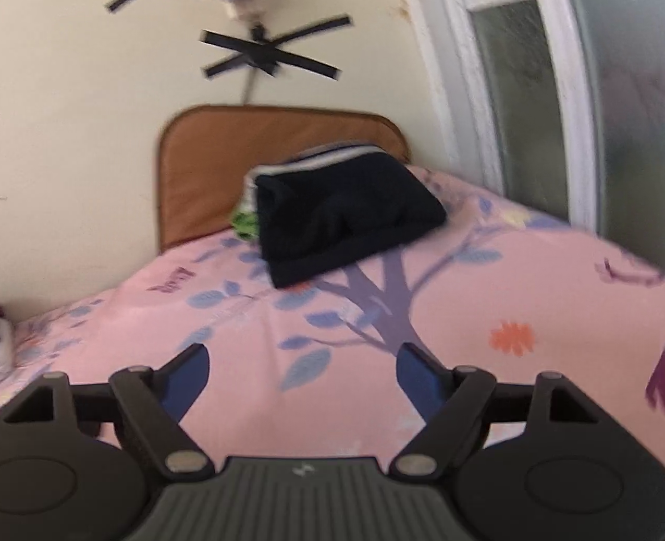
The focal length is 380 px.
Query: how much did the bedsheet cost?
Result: Can't tell from the photo.
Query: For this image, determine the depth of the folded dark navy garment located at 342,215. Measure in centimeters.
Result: 33.9 centimetres
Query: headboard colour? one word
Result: Brown
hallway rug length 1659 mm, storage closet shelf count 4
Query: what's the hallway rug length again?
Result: 1659 mm
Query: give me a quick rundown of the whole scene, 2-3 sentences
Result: A bed with a pink sheet printed with a tree, leaves and flowers, and a dark folded garment lying near the brown headboard. Behind it is a pale wall with strips of black tape, and white-framed glass panes are on the right. Dark gripper parts fill the bottom of the view.
